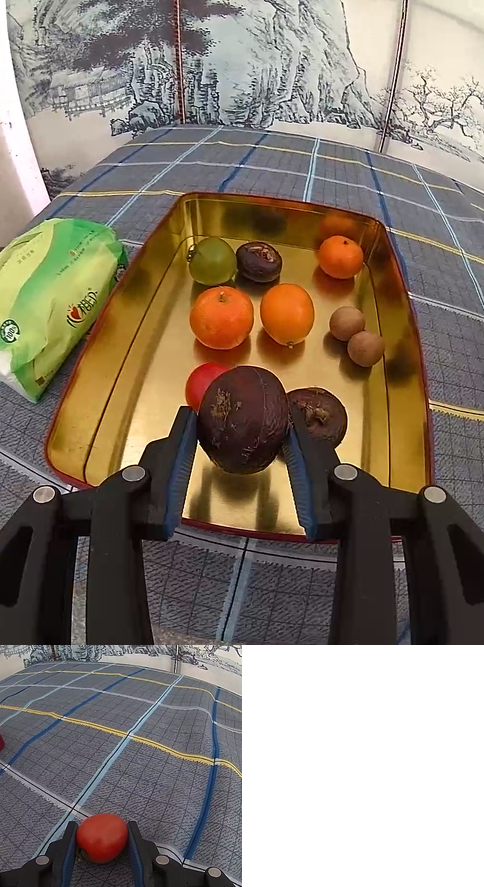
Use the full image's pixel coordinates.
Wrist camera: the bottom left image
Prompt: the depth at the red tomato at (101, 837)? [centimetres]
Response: 10.3 centimeters, roughly.

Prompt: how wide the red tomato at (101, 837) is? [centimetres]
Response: Maybe 3.2 centimeters.

